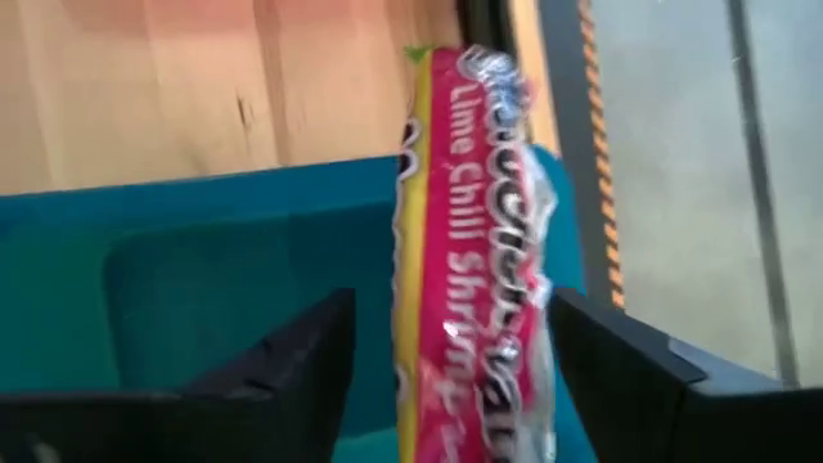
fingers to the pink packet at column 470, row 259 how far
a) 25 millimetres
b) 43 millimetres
a)
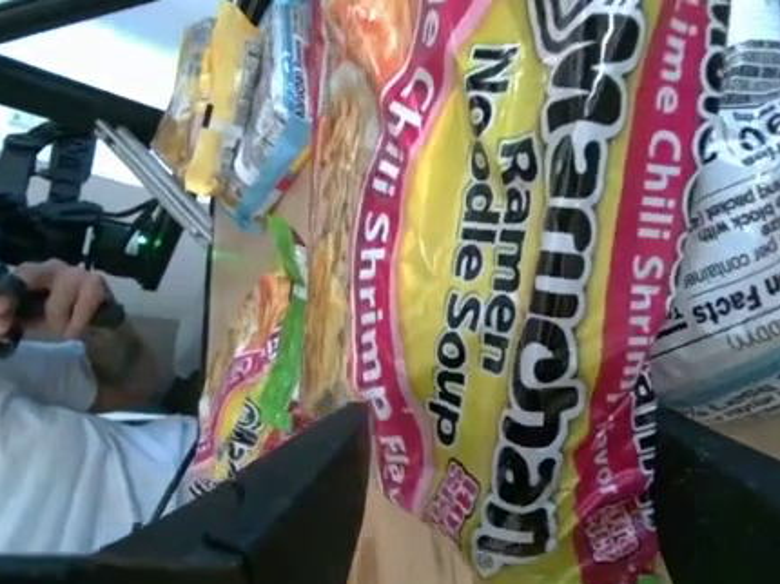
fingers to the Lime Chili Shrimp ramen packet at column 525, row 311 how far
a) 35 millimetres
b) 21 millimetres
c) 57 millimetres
a)
